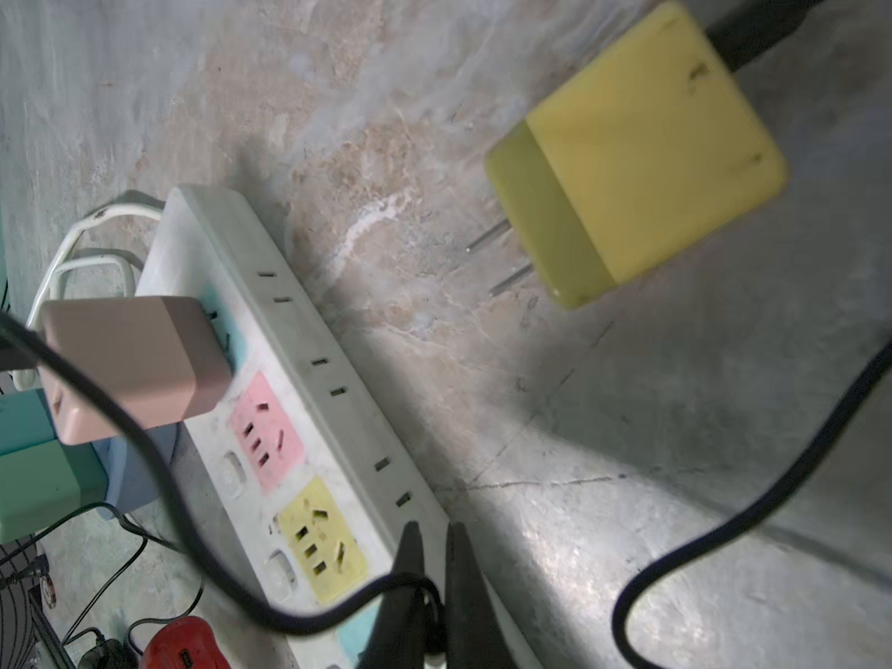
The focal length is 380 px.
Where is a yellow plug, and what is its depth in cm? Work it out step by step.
Position in the image: (639, 157)
Opposite edges: (573, 77), (683, 249)
Size in pixels = √((683 - 573)² + (249 - 77)²) = 204 px
Actual size ≈ 3.9 cm
Depth = focal length × actual size / size in pixels = 380 × 3.9 / 204 = 7.3 cm
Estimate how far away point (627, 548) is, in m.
0.11
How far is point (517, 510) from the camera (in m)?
0.12
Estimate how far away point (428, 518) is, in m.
0.13
